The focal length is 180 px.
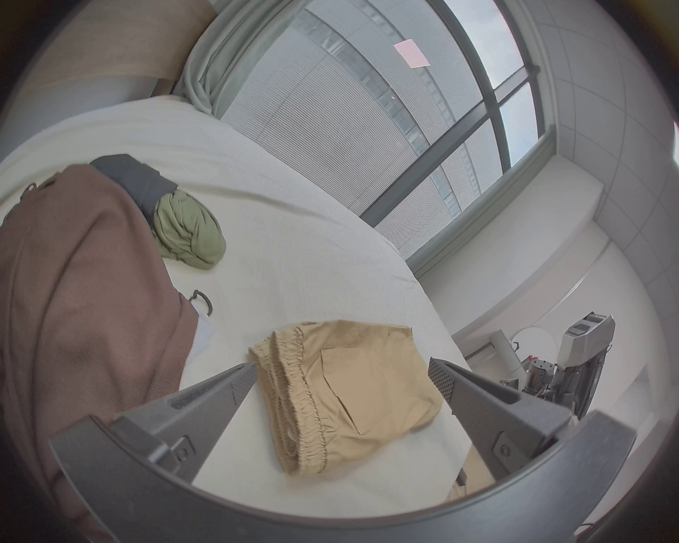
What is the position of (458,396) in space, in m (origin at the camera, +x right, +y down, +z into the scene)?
(0.052, 0.054, 0.062)

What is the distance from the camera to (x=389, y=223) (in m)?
1.594

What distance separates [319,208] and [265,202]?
0.313m

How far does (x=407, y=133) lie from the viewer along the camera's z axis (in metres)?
1.133

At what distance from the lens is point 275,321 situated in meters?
0.257

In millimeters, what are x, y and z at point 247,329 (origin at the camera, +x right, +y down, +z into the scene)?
(-119, 75, 217)

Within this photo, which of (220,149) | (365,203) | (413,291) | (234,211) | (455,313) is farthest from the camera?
(455,313)

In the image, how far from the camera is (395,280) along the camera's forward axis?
879 mm

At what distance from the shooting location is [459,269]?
184.5 centimetres

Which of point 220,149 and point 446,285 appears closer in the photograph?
point 220,149

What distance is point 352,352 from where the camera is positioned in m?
0.295

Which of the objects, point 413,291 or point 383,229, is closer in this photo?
point 413,291

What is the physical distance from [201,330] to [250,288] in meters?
0.102

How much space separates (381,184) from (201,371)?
1591 millimetres

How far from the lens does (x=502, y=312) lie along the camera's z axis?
1.814 metres

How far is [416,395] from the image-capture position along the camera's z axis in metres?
0.358

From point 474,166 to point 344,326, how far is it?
201.7 centimetres

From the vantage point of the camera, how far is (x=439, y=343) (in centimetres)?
75.7

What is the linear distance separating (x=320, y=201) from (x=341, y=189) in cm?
60.4

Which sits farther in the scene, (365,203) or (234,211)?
(365,203)

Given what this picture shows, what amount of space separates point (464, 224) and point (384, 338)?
1.806 metres

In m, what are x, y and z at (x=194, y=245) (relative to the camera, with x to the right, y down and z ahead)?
(-0.190, -0.035, 0.201)

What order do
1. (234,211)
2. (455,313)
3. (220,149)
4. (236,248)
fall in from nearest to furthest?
1. (236,248)
2. (234,211)
3. (220,149)
4. (455,313)
